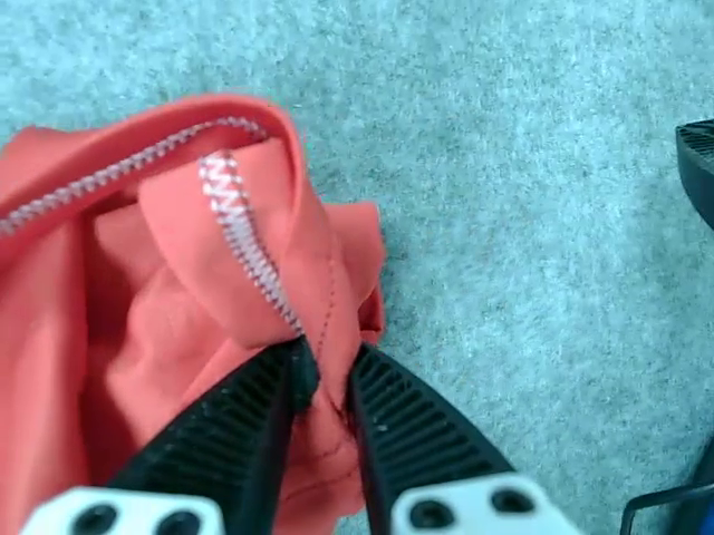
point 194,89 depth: 19.1 cm
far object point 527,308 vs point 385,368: Point 527,308
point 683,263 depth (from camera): 25.4 cm
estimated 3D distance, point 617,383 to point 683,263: 7.0 cm
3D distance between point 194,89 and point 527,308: 16.8 cm
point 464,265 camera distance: 22.2 cm
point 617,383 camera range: 24.5 cm
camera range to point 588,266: 23.9 cm
